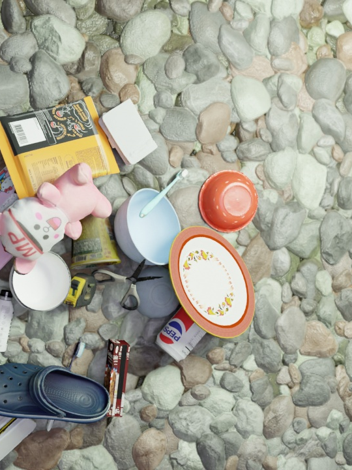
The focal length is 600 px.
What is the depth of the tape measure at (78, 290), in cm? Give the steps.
Opposite edges: (86, 273), (75, 307)
Physical size ≈ 6.9 cm
Size in pixels = √((86 - 75)² + (307 - 273)²) = 36 px
Depth = focal length × physical size / size in pixels = 600 × 6.9 / 36 = 115.0 cm
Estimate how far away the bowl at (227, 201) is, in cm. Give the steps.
Opposite edges: (227, 170), (227, 233)
Physical size ≈ 12.8 cm
Size in pixels = 233 - 170 = 63 px
Depth = focal length × physical size / size in pixels = 600 × 12.8 / 63 = 121.9 cm
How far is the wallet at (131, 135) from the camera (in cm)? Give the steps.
Opposite edges: (113, 107), (142, 159)
Physical size ≈ 11.6 cm
Size in pixels = √((142 - 113)² + (159 - 107)²) = 60 px
Depth = focal length × physical size / size in pixels = 600 × 11.6 / 60 = 116.0 cm
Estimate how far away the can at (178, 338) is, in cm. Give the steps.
Opposite edges: (192, 320), (165, 352)
Physical size ≈ 8.3 cm
Size in pixels = √((192 - 165)² + (352 - 320)²) = 42 px
Depth = focal length × physical size / size in pixels = 600 × 8.3 / 42 = 118.6 cm
